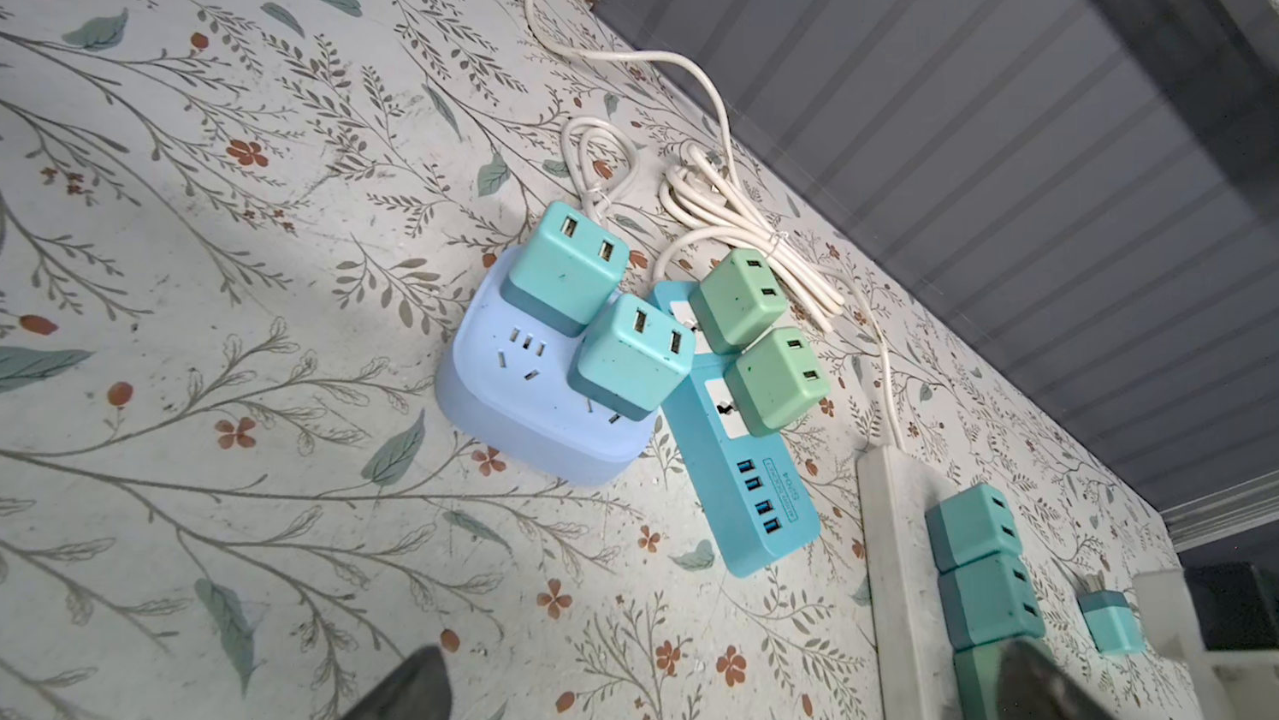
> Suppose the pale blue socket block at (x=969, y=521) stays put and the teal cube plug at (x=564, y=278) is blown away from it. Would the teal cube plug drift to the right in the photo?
no
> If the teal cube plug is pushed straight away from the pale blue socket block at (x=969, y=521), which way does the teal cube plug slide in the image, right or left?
left
